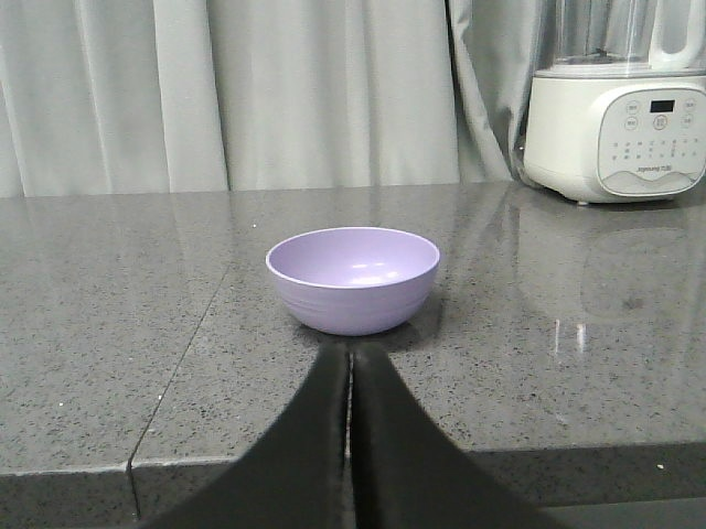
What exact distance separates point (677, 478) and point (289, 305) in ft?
0.849

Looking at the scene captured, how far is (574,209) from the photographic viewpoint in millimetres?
737

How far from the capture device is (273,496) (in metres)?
0.065

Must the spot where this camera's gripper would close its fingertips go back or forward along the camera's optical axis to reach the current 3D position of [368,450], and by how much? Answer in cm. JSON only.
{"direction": "back", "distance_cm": 4.0}

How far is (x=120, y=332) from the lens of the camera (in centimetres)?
44.0

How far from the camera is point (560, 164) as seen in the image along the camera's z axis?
0.740m

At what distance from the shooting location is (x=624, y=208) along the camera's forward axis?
2.408 ft

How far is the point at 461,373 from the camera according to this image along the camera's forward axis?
37.0cm

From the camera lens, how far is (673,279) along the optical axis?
509 millimetres

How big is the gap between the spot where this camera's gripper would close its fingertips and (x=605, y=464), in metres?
0.248

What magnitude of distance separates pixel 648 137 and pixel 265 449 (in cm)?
73.1

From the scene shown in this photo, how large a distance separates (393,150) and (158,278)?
484 mm

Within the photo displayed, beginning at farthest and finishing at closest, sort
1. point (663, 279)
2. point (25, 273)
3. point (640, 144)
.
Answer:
1. point (640, 144)
2. point (25, 273)
3. point (663, 279)

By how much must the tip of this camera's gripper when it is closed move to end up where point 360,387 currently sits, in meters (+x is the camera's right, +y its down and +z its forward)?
(0.001, -0.005, -0.023)

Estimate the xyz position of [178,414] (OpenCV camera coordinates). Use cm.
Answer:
(-10.5, 10.2, 33.6)

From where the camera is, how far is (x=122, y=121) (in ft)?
2.834

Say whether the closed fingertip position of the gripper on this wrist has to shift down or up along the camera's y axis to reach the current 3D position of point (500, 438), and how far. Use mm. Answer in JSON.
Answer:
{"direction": "down", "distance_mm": 76}

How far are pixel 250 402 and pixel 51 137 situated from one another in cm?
71.9

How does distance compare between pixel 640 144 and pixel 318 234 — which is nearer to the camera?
pixel 318 234

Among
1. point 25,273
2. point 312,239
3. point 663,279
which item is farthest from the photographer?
point 25,273

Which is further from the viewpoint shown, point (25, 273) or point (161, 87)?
point (161, 87)

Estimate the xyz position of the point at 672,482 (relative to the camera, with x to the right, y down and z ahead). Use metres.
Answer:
(0.179, 0.132, 0.311)

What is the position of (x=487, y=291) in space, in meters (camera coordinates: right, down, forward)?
(0.120, 0.040, 0.493)

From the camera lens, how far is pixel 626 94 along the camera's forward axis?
0.665 metres

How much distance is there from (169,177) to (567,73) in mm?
615

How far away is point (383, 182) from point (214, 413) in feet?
2.089

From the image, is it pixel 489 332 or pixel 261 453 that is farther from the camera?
pixel 489 332
